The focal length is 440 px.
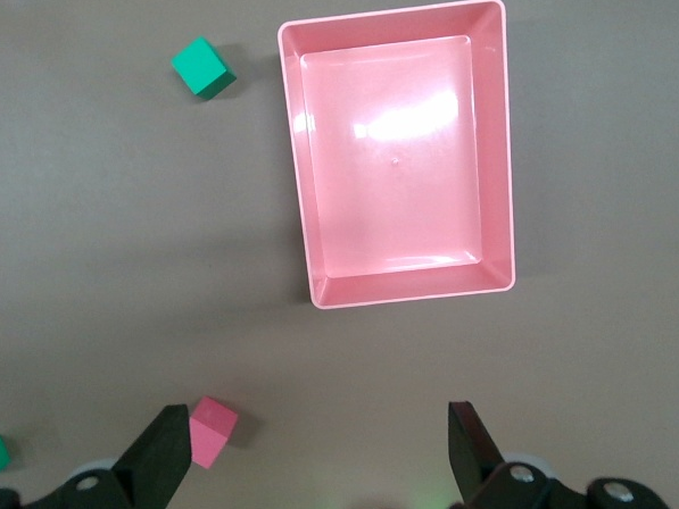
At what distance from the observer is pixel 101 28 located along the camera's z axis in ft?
1.829

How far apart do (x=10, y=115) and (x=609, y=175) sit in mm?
796

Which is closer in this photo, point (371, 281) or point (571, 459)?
point (371, 281)

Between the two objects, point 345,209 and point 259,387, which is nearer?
point 345,209

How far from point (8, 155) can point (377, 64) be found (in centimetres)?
50.8

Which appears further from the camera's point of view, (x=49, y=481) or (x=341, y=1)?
(x=49, y=481)

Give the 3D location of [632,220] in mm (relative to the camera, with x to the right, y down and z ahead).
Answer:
(395, -45, 578)

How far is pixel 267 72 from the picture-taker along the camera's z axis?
0.561 m

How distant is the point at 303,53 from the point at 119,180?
29.8cm

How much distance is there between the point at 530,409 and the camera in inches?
25.43

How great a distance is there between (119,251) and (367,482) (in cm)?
50.8

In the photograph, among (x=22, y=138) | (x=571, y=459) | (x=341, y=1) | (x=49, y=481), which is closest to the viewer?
(x=341, y=1)

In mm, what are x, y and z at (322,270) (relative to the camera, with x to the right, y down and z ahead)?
(-23, 22, 588)

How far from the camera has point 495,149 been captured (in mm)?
511

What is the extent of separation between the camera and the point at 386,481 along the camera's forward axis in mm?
683

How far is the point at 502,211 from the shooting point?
51.4cm

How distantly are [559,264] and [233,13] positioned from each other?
53.9 centimetres

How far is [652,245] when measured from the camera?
0.585m

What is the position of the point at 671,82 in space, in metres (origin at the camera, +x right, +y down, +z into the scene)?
(0.419, -0.217, 0.539)

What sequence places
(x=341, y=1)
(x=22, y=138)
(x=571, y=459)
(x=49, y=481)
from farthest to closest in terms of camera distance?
(x=49, y=481), (x=571, y=459), (x=22, y=138), (x=341, y=1)

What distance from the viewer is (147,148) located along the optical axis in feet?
1.930

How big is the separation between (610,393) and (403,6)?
0.611 m

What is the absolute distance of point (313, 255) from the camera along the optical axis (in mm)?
542
